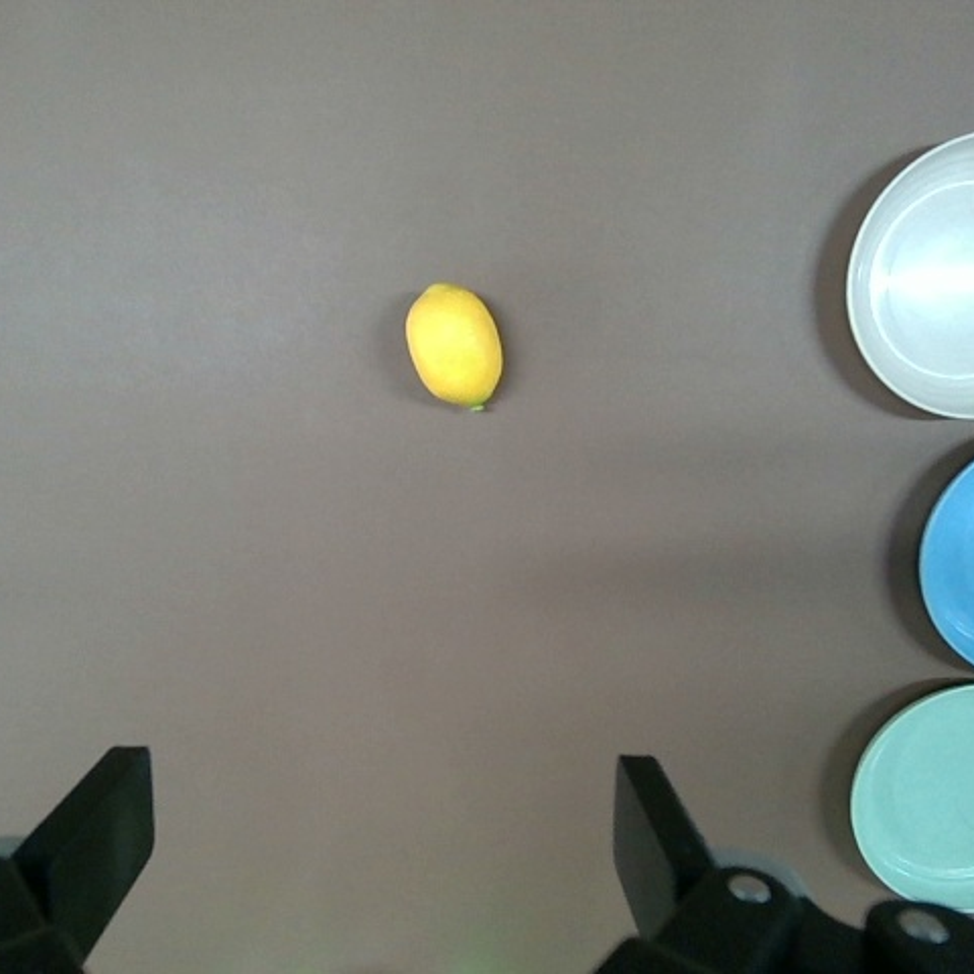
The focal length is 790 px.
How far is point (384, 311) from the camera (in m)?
0.586
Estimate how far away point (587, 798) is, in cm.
65.1
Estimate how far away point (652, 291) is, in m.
0.579
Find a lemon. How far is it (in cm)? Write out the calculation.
Location: (453, 335)
Edges: (434, 284), (476, 411)
Size in pixels = √((476 − 434)² + (411 − 284)²) = 134 px
Real size ≈ 9.3 cm
Distance = focal length × real size ÷ size in pixels = 790 × 9.3 ÷ 134 = 54.8 cm
